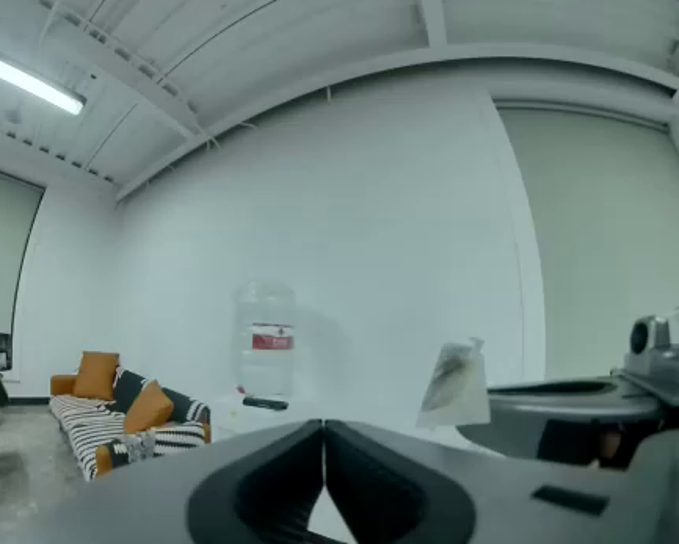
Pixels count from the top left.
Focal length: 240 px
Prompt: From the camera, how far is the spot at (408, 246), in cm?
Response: 102.8 cm, roughly.

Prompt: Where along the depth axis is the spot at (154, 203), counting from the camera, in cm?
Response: Roughly 209.5 cm.

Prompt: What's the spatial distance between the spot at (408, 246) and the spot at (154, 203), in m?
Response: Best guess: 2.554 m.

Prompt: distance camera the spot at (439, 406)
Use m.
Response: Roughly 0.095 m from the viewpoint.

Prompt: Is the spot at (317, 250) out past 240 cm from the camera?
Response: No

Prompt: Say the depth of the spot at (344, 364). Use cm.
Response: 97.6 cm or so.

